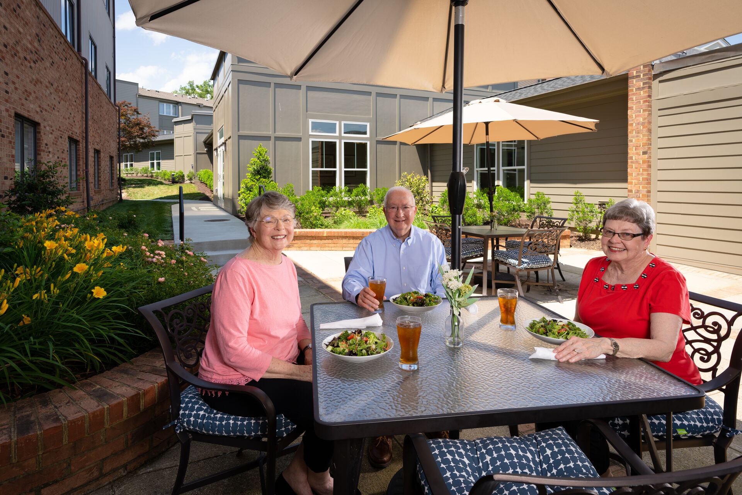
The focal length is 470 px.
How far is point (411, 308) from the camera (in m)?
2.461
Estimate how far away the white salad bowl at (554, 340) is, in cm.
203.7
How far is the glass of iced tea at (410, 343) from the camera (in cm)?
170.2
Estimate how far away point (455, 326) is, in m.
1.949
